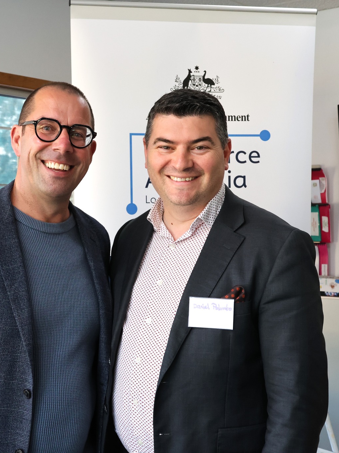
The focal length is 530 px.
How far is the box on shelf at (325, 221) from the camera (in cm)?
465.6
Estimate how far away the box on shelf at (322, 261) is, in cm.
469.9
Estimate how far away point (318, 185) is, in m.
4.69
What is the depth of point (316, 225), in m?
4.68
